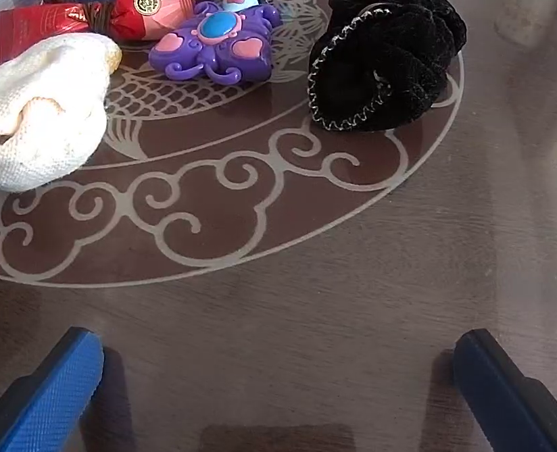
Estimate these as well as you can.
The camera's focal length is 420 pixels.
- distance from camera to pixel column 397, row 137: 16 centimetres
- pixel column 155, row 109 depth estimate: 17 centimetres
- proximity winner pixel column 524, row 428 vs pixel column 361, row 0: Pixel column 524, row 428
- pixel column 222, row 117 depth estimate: 17 centimetres
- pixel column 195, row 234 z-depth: 14 centimetres
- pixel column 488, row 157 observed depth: 16 centimetres
